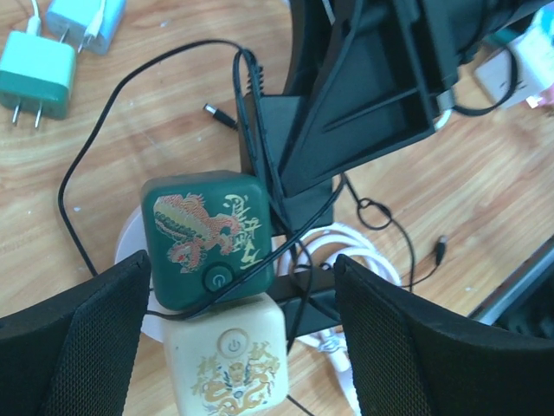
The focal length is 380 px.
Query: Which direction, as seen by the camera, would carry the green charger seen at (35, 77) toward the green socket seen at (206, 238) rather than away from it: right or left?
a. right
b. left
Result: a
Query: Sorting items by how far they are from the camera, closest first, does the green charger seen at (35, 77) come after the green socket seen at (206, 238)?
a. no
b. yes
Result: b
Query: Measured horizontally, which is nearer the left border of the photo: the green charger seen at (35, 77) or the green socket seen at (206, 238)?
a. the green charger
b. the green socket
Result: a
